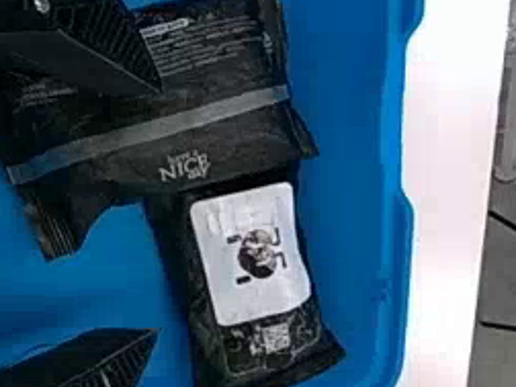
[request] Would the white label at pixel (240, 306) go between two walls 4 inches apart? Write 1 for yes and 0 for no.
[reply] 1
[request] Which is the closer of the two, the white label at pixel (240, 306) or the large black packet at pixel (148, 121)?
[reply] large black packet
